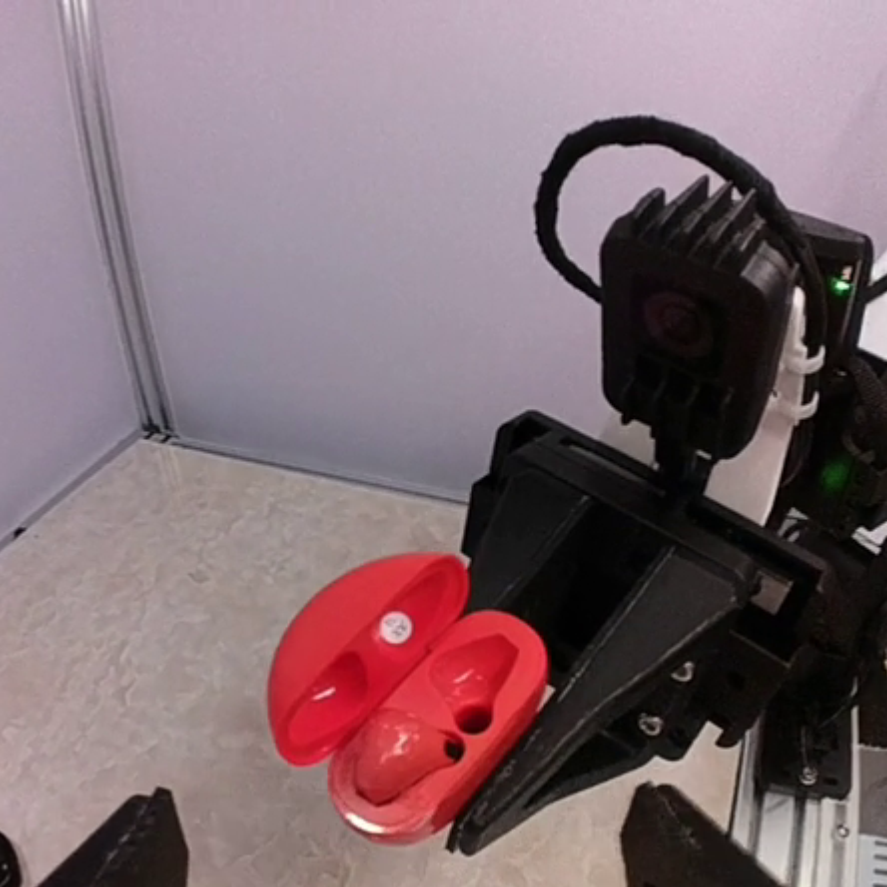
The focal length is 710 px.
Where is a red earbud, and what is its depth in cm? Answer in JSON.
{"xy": [402, 748], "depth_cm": 11.0}
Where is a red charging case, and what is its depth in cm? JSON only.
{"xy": [416, 694], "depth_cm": 11.8}
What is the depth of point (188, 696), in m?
0.499
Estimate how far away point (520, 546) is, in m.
0.160
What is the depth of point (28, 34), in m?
0.576
